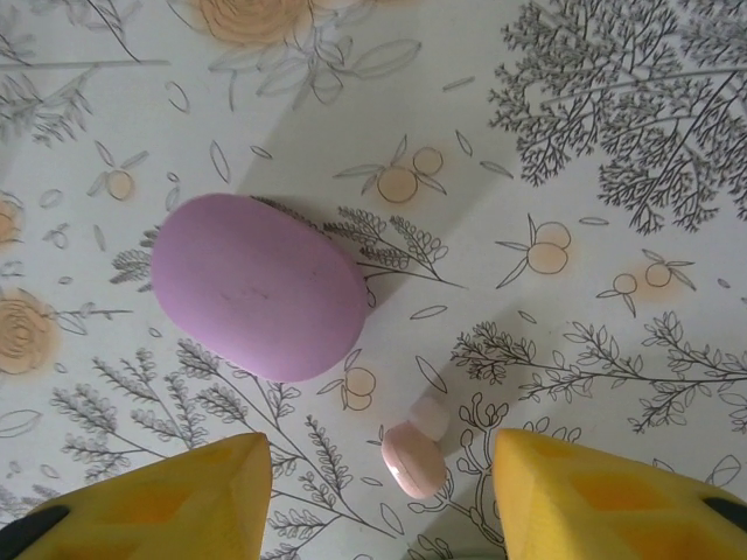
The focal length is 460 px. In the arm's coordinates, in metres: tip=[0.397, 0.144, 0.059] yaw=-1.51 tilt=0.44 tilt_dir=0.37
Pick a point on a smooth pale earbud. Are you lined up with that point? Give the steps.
Smooth pale earbud: at (411, 459)
Spot straight below the gripper: (401, 394)
Error right in the picture ≈ 0.003 m
Error up in the picture ≈ -0.014 m
Picture right, in the arm's axes = (cos(yaw), sin(yaw)) = (cos(-1.51), sin(-1.51)) = (0.061, -0.998)
Picture up, in the arm's axes = (-sin(yaw), cos(yaw)) = (0.998, 0.061)
Move = error right × picture right + error up × picture up = 0.003 × (0.061, -0.998) + (-0.014) × (0.998, 0.061) = (-0.014, -0.004) m
Target = tip + move = (0.397, 0.144) + (-0.014, -0.004) = (0.383, 0.140) m
Length of the move = √((-0.014)² + (-0.004)²) = 0.015 m
Lined up (within 0.02 m)? 0.015 < 0.02, so yes
